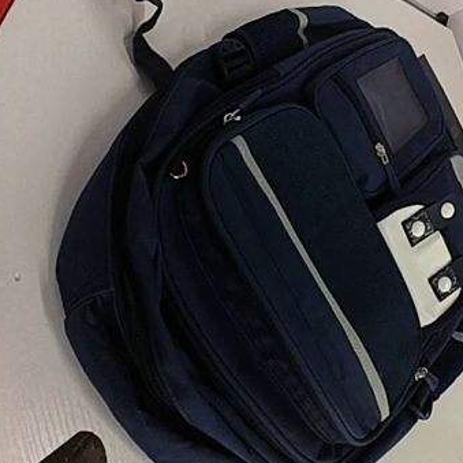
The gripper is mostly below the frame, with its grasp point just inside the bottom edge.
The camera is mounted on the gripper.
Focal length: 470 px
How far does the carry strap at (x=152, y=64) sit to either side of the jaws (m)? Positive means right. -0.111
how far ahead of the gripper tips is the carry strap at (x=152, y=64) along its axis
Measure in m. 0.277
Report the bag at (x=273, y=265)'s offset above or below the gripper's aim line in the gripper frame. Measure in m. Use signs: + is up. -0.050
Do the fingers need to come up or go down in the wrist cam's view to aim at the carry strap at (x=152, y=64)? up
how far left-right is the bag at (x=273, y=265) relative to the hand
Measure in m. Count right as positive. -0.016
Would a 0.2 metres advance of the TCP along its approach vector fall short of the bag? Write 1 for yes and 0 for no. 0
